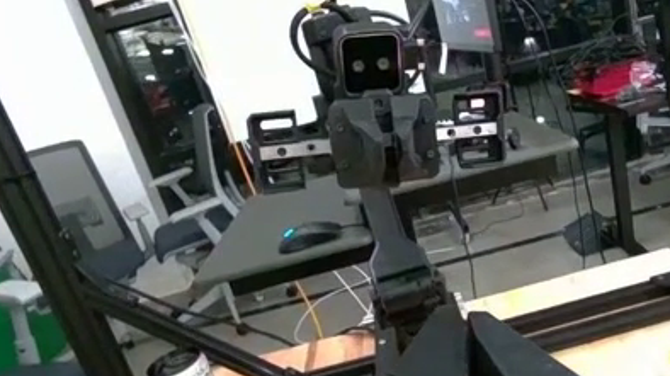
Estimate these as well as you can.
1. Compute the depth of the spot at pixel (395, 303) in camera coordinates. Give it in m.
About 0.62 m.
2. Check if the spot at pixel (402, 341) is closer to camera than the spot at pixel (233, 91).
Yes.
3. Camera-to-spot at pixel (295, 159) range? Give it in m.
About 0.41 m.
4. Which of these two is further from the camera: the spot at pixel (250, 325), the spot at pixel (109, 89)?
The spot at pixel (109, 89).
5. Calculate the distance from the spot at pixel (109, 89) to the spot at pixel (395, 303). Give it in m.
About 3.31 m.
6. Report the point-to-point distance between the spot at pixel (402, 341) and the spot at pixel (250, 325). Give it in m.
About 2.39 m.
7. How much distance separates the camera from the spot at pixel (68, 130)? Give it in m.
About 3.40 m.
